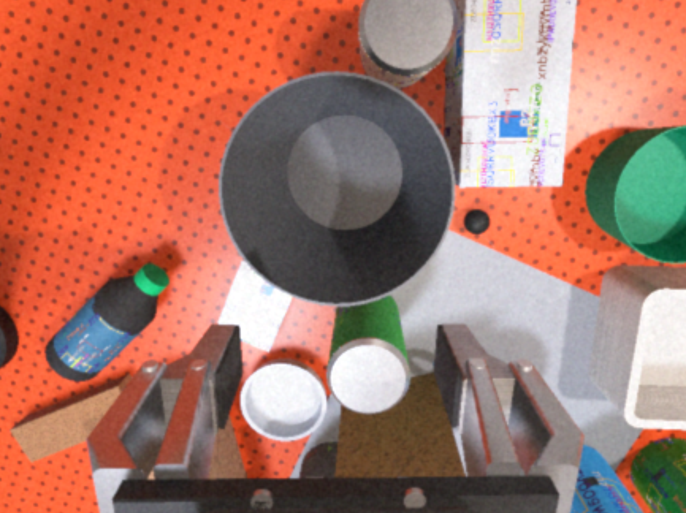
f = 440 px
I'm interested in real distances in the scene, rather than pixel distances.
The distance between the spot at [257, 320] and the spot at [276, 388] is 9.2 cm.
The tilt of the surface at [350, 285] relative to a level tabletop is 83°.
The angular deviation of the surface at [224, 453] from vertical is 0°.
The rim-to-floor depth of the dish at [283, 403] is 1.6 cm.
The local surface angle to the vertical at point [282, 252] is 9°.
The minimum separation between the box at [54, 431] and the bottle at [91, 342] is 2.1 cm.
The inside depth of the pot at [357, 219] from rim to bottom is 13.1 cm.
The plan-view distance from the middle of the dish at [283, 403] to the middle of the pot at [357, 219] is 24.8 cm.
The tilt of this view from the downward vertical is 17°.
